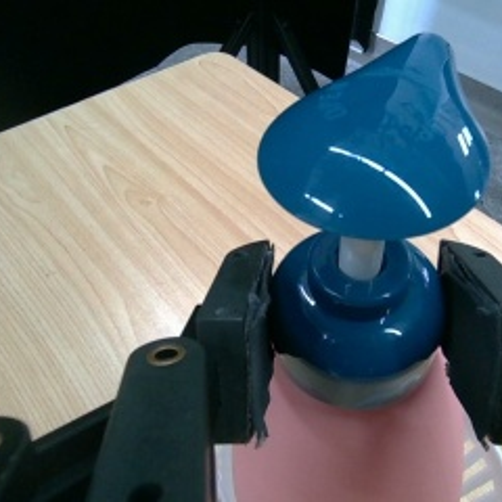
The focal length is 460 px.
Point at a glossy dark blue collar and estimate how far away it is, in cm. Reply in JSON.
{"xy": [354, 308], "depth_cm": 7.5}
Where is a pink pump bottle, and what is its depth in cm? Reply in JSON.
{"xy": [348, 444], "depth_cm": 8.9}
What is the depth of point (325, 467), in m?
0.090
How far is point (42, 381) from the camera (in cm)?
27.3
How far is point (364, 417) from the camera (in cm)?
8.9
